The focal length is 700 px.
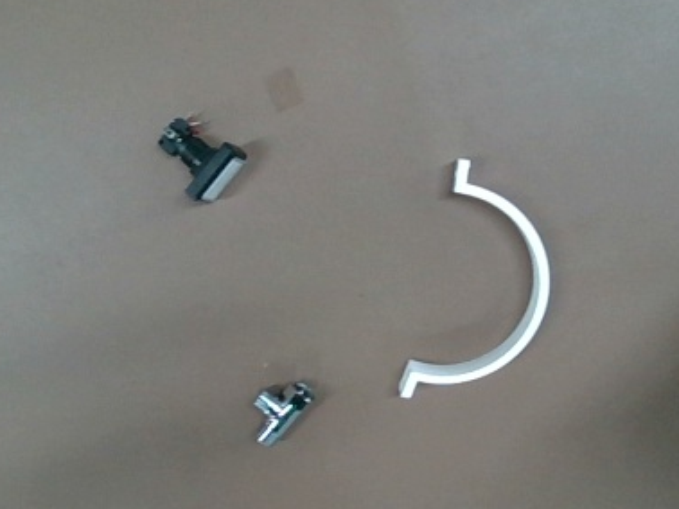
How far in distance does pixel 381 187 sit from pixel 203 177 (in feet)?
0.456

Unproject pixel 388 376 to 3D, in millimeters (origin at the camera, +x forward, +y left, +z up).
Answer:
(578, -41, -102)

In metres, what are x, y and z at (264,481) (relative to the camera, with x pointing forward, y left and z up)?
(0.596, 0.065, -0.197)

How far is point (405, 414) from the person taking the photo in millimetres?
581

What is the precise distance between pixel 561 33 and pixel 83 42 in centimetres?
37.1

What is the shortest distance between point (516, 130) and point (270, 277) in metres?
0.227

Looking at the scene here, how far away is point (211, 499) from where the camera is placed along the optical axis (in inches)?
23.64

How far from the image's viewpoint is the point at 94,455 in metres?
0.601

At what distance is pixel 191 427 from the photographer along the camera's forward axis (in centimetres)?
59.2

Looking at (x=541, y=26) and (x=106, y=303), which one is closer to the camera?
(x=541, y=26)

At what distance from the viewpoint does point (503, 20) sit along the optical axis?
536 mm

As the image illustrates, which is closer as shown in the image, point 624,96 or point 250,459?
point 624,96

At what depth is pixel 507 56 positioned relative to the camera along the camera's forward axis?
53.9 cm

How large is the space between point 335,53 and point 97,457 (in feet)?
1.305

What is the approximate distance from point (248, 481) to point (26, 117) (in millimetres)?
355

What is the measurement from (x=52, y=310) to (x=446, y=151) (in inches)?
13.87

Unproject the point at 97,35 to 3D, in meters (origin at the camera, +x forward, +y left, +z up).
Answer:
(0.553, 0.191, 0.172)

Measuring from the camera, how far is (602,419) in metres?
0.573

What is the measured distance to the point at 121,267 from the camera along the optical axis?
0.577m

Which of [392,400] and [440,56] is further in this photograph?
[392,400]

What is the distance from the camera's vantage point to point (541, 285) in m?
0.546
